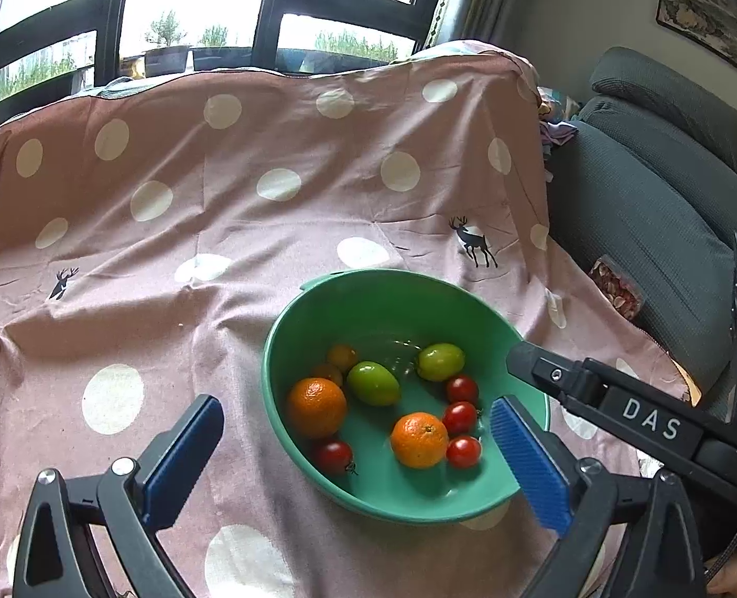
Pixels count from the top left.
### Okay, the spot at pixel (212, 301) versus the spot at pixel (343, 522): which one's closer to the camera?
The spot at pixel (343, 522).

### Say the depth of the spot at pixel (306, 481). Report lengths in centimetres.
Roughly 20.2cm.

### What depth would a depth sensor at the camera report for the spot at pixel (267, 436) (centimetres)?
Roughly 21.1cm.

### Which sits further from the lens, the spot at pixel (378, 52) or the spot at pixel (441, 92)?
The spot at pixel (378, 52).

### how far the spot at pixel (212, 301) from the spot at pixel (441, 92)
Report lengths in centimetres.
Roughly 53.0cm.

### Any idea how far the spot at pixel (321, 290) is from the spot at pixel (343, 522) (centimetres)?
Roughly 17.3cm.

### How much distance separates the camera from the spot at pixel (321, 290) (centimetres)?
Roughly 24.8cm.

